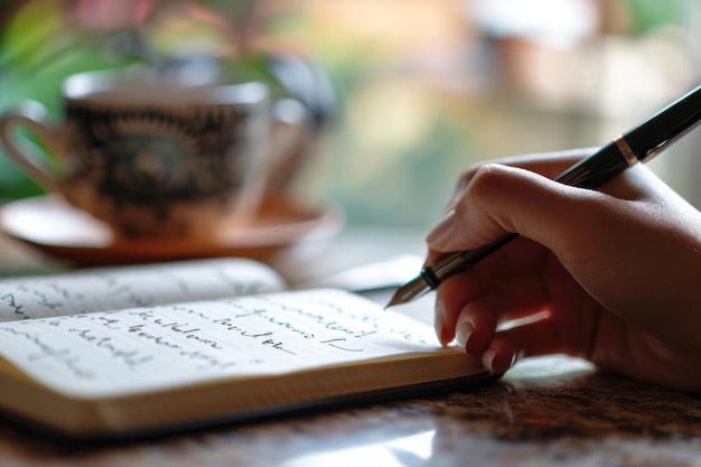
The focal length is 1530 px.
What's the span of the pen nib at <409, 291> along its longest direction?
0.8 inches

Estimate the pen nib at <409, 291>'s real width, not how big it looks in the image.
0.3 inches

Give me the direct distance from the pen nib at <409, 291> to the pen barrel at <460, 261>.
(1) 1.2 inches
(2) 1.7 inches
1

